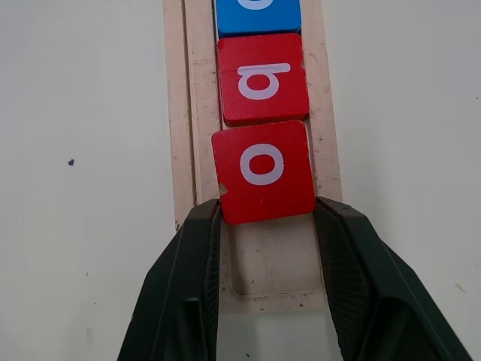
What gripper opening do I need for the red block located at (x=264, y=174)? 1.2 inches
